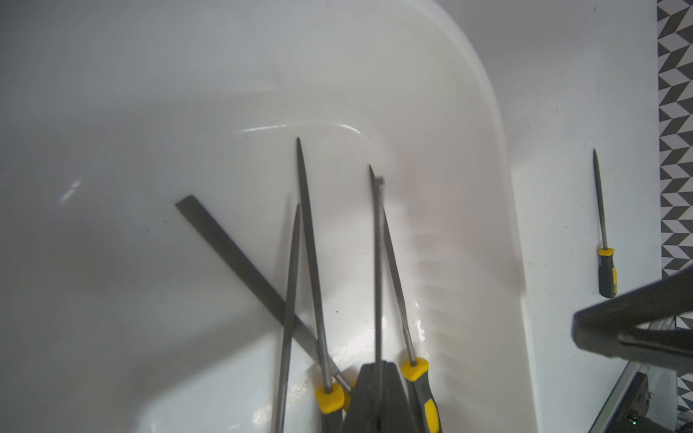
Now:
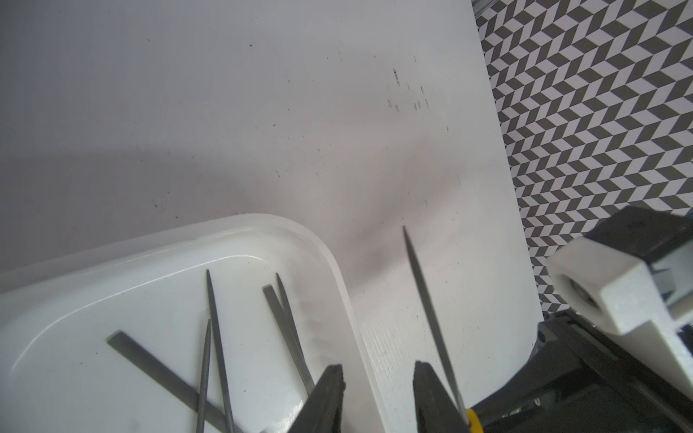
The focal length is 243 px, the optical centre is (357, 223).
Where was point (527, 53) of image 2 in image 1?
out of view
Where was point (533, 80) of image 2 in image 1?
out of view
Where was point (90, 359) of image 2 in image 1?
[162, 244]
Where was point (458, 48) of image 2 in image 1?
out of view
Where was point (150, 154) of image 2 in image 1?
out of view
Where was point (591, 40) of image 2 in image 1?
out of view
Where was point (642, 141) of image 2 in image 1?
out of view
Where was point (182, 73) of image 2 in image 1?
out of view
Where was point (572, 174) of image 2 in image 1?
out of view
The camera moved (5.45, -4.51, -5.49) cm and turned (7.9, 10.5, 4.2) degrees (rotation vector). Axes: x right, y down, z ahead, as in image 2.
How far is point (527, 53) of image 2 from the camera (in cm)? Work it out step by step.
Same point in image 1: out of view, so can't triangulate
Estimated depth ≈ 52.4 cm
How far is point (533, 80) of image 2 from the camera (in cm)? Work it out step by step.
Same point in image 1: out of view, so can't triangulate
Estimated depth ≈ 53.1 cm
